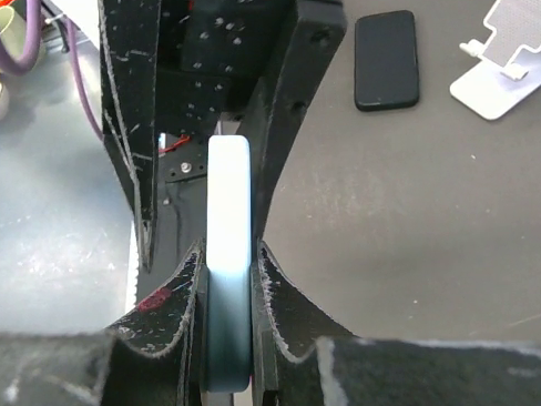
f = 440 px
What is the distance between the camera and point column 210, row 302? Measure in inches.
4.5 inches
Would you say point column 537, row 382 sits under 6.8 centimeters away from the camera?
yes
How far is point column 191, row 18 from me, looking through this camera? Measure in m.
0.164 meters
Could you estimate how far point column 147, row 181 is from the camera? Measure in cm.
18.2 centimeters
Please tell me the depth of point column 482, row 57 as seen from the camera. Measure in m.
0.457 meters
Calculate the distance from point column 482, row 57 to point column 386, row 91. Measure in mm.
109 millimeters
